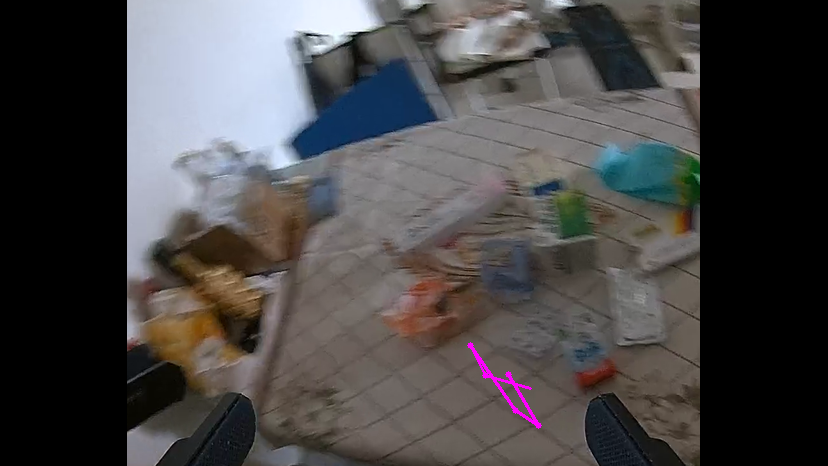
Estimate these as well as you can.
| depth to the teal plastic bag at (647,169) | 21.4 inches. |
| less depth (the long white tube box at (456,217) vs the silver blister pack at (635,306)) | The silver blister pack. |
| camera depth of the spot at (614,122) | 26.0 inches. |
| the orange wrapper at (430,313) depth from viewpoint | 21.6 inches. |
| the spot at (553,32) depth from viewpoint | 80.2 inches. |
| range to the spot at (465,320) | 22.2 inches. |
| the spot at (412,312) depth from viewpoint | 22.1 inches. |
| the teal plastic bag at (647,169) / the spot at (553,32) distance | 75.1 inches. |
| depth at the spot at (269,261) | 30.6 inches. |
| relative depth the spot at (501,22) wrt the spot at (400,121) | 12.1 inches. |
